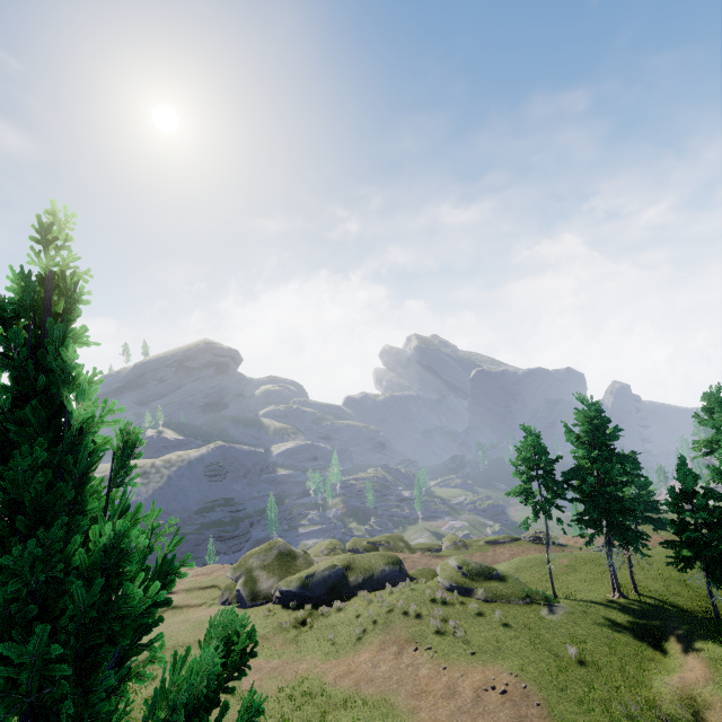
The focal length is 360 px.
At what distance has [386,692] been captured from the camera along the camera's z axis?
64.2ft

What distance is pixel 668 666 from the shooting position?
17953mm

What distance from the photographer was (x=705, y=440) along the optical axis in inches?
1125

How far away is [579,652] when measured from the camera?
1955 cm

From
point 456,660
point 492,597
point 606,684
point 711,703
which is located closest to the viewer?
point 711,703

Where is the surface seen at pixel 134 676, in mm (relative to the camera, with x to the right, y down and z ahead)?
(-1912, 2665, 3051)

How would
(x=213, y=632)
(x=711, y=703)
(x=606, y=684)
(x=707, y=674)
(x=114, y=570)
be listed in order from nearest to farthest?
(x=114, y=570), (x=213, y=632), (x=711, y=703), (x=707, y=674), (x=606, y=684)

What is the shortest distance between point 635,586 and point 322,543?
4720 centimetres

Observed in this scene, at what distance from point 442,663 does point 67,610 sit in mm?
25235

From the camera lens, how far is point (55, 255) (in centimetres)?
298

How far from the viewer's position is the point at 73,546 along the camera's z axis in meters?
2.12

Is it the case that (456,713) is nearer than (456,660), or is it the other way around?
(456,713)

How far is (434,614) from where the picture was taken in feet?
81.7

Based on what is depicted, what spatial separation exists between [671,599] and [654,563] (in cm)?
717

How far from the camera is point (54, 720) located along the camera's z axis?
6.95 feet

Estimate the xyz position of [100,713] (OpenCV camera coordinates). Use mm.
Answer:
(-1816, 2462, 2521)

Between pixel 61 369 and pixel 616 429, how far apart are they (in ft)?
95.6

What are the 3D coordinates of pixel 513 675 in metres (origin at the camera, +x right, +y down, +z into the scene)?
(7.91, 16.26, 18.69)

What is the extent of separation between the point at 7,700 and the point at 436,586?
103ft

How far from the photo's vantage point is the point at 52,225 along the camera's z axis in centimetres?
296

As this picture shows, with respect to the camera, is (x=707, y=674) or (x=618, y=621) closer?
(x=707, y=674)

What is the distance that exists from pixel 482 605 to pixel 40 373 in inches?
1173

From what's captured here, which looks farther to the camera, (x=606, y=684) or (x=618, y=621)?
(x=618, y=621)
